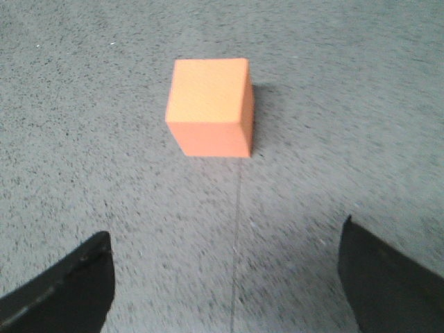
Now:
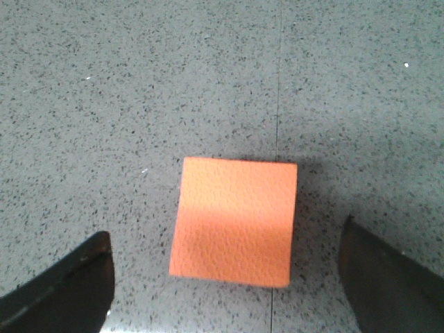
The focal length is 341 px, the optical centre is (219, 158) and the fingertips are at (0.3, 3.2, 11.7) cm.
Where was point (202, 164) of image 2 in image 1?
[186, 64]
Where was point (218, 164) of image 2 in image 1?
[196, 64]
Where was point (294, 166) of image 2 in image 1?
[246, 60]
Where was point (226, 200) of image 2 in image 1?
[200, 92]
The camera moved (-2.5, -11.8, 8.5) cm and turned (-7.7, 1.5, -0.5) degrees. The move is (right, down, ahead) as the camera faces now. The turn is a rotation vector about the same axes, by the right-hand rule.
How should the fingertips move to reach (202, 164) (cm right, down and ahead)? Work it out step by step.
Match in image 1: (186, 64)
Lens distortion: small
Corrected for the turn = (186, 64) rotated by (7.7, -1.5, 0.5) degrees = (176, 12)
Disparity in y = 12 − 164 = -152 px
Pixels from centre = 12 − 158 = -146 px
Depth = (focal length × move down − pixels from centre × move ahead) / disparity = (341 × (-11.8) − (-146) × 8.5) / (-152) = (-4023.8 − (-1241)) / (-152) = -2782.8 / (-152) = 18.3 cm
Right of the camera = (x − centre x) × depth / focal length = (202 − 219) × 18.3 / 341 = -0.9 cm
Down from the camera = (y − centre y) × depth / focal length = (164 − 158) × 18.3 / 341 = 0.3 cm
Offset = (right, down, depth) − fingertips = (-0.9, 0.3, 18.3) − (0.3, 3.2, 11.7) = (-1.2, -2.9, 6.6) cm
Between the fingers? no
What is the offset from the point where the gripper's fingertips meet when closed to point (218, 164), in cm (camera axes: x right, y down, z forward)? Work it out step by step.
Match in image 1: (196, 64)
Lens distortion: small
Corrected for the turn = (196, 64) rotated by (7.7, -1.5, 0.5) degrees = (187, 12)
Disparity in y = 12 − 164 = -152 px
Pixels from centre = 12 − 158 = -146 px
Depth = (focal length × move down − pixels from centre × move ahead) / disparity = (341 × (-11.8) − (-146) × 8.5) / (-152) = (-4023.8 − (-1241)) / (-152) = -2782.8 / (-152) = 18.3 cm
Right of the camera = (x − centre x) × depth / focal length = (218 − 219) × 18.3 / 341 = -0.1 cm
Down from the camera = (y − centre y) × depth / focal length = (164 − 158) × 18.3 / 341 = 0.3 cm
Offset = (right, down, depth) − fingertips = (-0.1, 0.3, 18.3) − (0.3, 3.2, 11.7) = (-0.4, -2.9, 6.6) cm
Between the fingers? no
